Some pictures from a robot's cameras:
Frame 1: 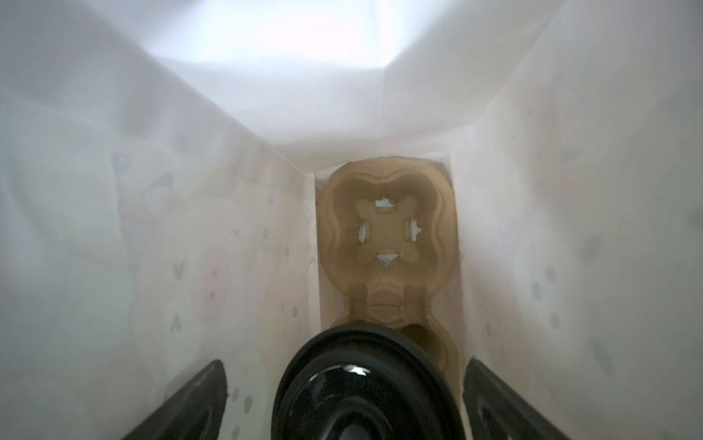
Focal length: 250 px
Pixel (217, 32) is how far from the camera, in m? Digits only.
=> 0.061
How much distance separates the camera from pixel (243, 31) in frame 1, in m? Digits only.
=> 0.062
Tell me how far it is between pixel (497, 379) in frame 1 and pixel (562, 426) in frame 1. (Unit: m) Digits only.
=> 0.033
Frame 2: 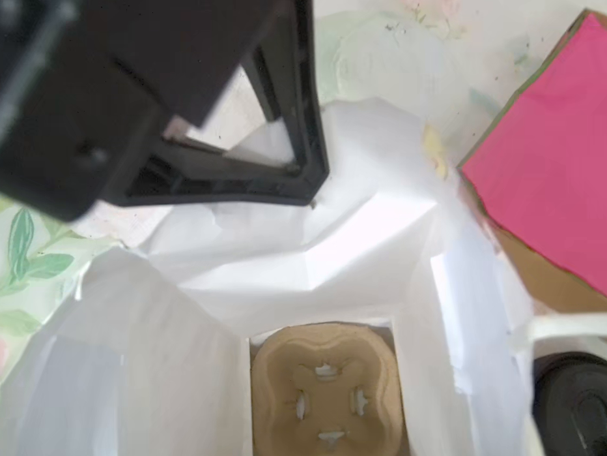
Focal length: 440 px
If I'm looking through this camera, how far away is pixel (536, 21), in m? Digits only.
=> 0.453
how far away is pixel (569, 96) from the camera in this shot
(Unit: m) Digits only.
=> 0.371
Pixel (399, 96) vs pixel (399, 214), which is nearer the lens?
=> pixel (399, 214)
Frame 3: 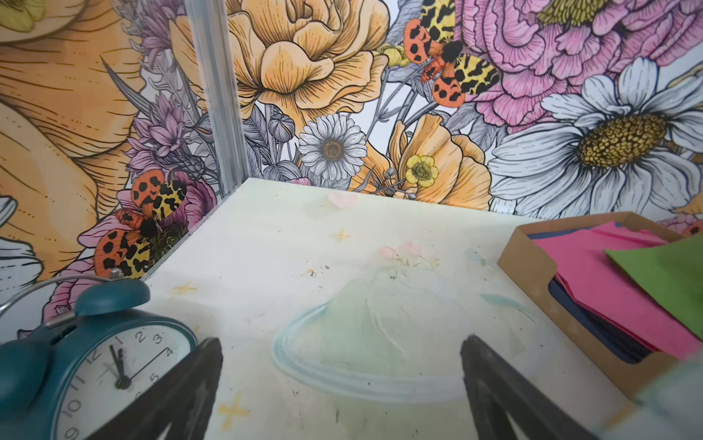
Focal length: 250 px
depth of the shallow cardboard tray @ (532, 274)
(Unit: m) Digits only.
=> 0.283
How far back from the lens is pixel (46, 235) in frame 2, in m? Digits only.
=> 0.391
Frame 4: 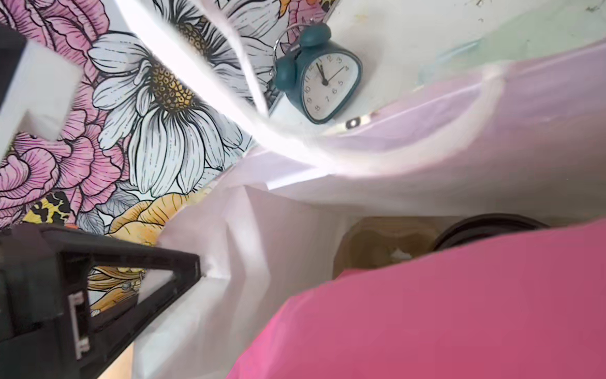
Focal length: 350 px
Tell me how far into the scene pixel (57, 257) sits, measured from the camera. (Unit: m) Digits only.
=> 0.125
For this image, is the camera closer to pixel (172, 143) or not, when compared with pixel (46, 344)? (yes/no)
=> No
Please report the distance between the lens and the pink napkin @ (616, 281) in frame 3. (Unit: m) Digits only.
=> 0.256
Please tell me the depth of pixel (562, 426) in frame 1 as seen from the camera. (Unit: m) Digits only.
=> 0.084
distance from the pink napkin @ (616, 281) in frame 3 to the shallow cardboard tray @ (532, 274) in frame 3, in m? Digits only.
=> 0.072
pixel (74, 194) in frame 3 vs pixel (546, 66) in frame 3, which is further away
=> pixel (546, 66) in frame 3
